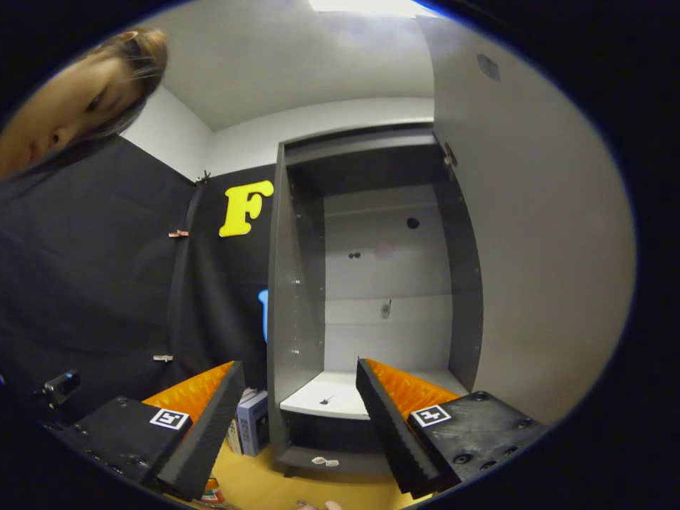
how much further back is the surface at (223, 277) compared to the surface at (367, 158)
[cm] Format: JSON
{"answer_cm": 41.1}

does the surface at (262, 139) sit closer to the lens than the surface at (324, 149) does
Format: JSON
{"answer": false}

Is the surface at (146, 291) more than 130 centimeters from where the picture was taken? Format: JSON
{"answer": false}

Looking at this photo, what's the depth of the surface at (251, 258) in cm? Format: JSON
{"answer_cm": 89.9}

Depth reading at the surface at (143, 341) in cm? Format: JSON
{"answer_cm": 63.5}

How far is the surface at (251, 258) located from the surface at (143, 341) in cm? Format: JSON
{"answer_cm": 66.6}

